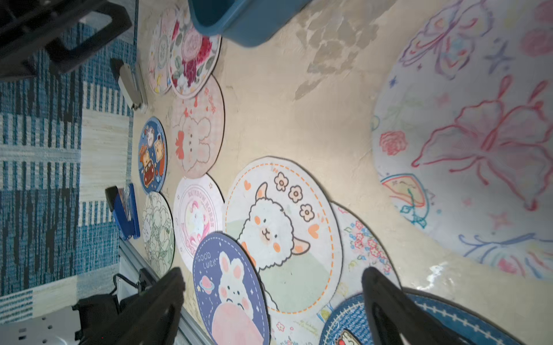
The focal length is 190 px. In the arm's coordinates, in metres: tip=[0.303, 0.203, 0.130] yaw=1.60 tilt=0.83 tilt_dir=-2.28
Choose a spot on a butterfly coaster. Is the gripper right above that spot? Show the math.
Butterfly coaster: at (479, 134)
Spot straight below the gripper: (349, 234)
Error right in the image ≈ 0.087 m
Error up in the image ≈ 0.076 m
Image right, in the arm's axes = (cos(yaw), sin(yaw)) = (cos(1.60), sin(1.60)) = (-0.029, 1.000)
Image up, in the arm's axes = (-sin(yaw), cos(yaw)) = (-1.000, -0.029)
Move = error right * image right + error up * image up = 0.087 * (-0.029, 1.000) + 0.076 * (-1.000, -0.029) = (-0.079, 0.085) m
New position = tip + move = (0.303, 0.203) + (-0.079, 0.085) = (0.224, 0.288) m
Length of the move = sqrt((-0.079)^2 + 0.085^2) = 0.116 m
Lined up (within 0.02 m)? 0.116 >= 0.02, so no
